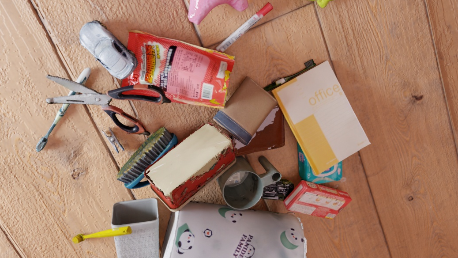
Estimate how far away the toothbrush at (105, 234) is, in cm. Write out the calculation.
Opposite edges: (72, 240), (131, 229)
Physical span across the line of sight: about 11.6 cm
Span in pixels = sqrt((131 - 72)^2 + (240 - 229)^2) = 60 px
Focal length: about 400 px
Depth = focal length * physical span / span in pixels = 400 * 11.6 / 60 = 77.3 cm
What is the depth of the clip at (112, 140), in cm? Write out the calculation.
Opposite edges: (103, 130), (118, 152)
Physical span across the line of sight: about 5.3 cm
Span in pixels = sqrt((118 - 103)^2 + (152 - 130)^2) = 27 px
Depth = focal length * physical span / span in pixels = 400 * 5.3 / 27 = 78.5 cm
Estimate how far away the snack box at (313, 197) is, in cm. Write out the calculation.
Opposite edges: (290, 193), (344, 207)
Physical span across the line of sight: about 12.8 cm
Span in pixels = sqrt((344 - 290)^2 + (207 - 193)^2) = 56 px
Depth = focal length * physical span / span in pixels = 400 * 12.8 / 56 = 91.4 cm
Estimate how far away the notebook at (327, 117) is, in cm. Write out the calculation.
Opposite edges: (299, 75), (342, 160)
Physical span across the line of sight: about 20.5 cm
Span in pixels = sqrt((342 - 299)^2 + (160 - 75)^2) = 95 px
Depth = focal length * physical span / span in pixels = 400 * 20.5 / 95 = 86.3 cm
